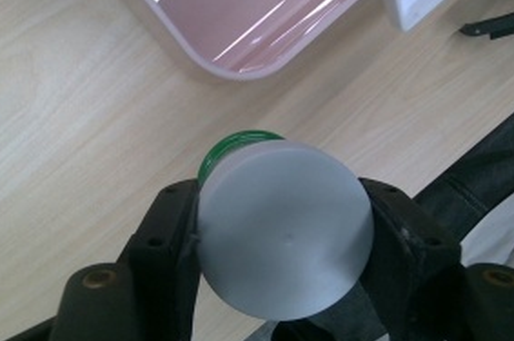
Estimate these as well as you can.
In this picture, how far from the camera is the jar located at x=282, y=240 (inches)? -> 4 in
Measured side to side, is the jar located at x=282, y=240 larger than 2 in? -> no
